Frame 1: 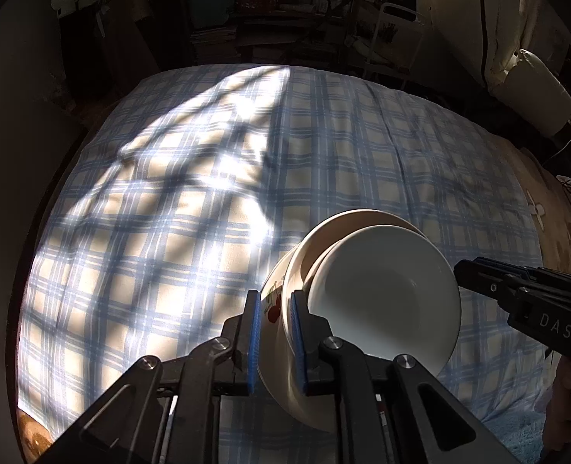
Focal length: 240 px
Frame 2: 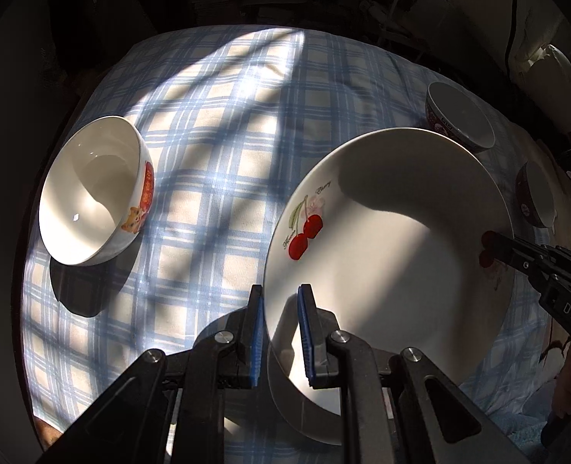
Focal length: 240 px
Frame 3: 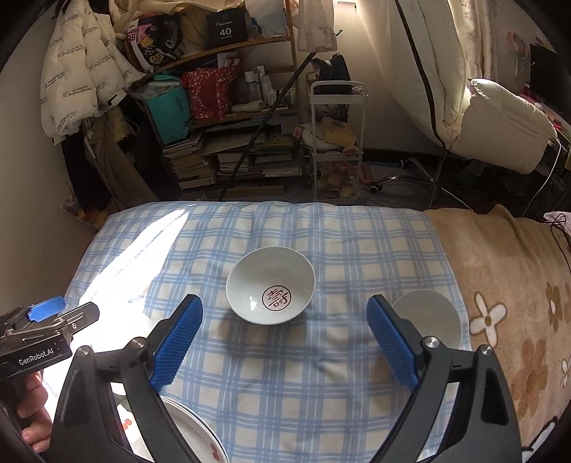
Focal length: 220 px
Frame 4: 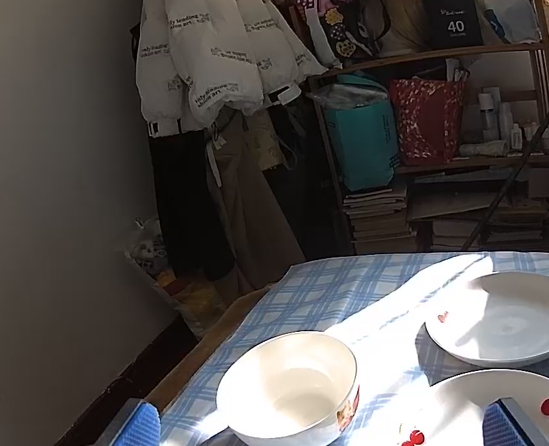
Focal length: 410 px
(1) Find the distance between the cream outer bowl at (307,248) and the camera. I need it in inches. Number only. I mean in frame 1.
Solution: 5.7
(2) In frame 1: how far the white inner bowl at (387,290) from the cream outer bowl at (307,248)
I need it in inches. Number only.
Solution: 2.4
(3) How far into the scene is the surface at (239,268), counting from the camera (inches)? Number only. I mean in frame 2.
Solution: 7.7
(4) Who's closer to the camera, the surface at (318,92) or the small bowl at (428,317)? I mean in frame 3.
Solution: small bowl at (428,317)
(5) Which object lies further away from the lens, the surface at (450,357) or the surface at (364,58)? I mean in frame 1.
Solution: surface at (364,58)
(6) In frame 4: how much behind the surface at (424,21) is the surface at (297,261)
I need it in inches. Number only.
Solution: 10.0
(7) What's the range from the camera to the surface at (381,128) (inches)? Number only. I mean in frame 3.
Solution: 42.3
